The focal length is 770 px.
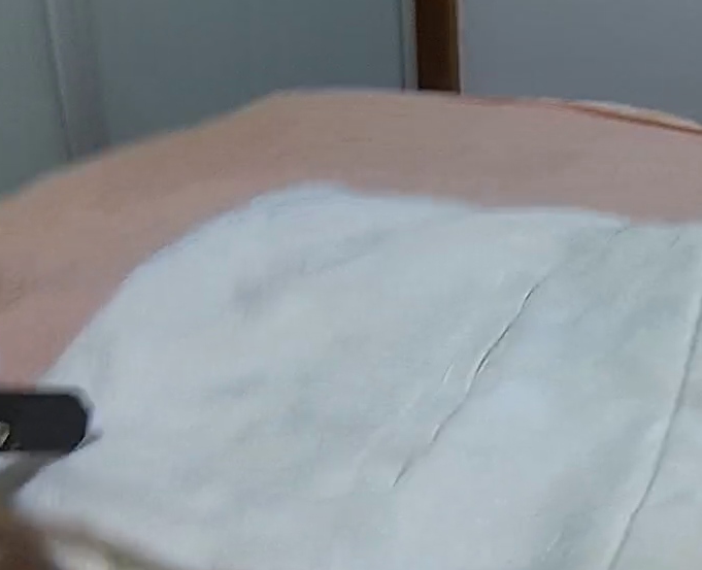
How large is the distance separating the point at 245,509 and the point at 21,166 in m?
1.005

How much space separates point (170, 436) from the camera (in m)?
0.220

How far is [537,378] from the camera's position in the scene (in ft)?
0.772

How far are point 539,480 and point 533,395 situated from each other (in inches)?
1.48

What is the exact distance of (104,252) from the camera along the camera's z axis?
51.4 cm

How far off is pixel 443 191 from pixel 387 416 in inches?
12.70

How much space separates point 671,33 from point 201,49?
89.1cm

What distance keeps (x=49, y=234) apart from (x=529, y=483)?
0.467 meters

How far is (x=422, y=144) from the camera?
2.111ft

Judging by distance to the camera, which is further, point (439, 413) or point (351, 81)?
point (351, 81)

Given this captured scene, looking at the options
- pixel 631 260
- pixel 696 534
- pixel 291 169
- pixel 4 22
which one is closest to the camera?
pixel 696 534

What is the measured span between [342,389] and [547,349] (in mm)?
68

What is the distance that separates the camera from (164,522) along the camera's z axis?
0.189 metres

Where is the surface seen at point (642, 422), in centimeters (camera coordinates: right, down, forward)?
(8.3, 3.8, 20.6)

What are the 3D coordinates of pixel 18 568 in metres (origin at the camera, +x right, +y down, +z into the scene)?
(-0.125, 0.093, 0.248)

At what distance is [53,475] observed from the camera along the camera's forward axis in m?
0.218

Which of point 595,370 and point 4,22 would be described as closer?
point 595,370

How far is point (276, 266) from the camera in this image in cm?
32.1

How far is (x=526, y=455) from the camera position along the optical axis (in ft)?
0.680

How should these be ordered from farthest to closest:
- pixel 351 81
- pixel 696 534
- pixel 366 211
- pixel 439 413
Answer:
pixel 351 81
pixel 366 211
pixel 439 413
pixel 696 534

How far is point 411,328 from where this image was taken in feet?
0.887

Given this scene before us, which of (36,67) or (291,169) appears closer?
(291,169)

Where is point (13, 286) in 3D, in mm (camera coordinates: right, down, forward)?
(-228, -8, 486)
